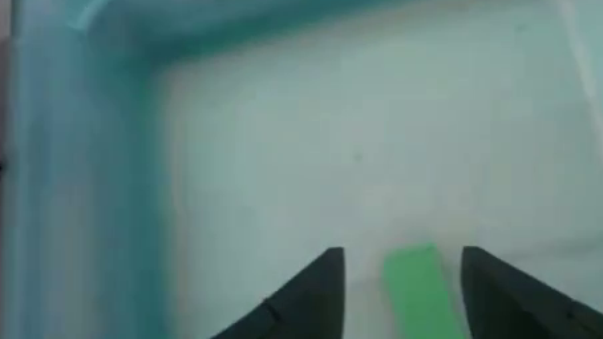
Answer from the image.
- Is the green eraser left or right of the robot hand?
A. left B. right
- B
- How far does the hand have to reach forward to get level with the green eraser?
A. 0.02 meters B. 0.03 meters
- B
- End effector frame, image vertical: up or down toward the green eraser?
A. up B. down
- B
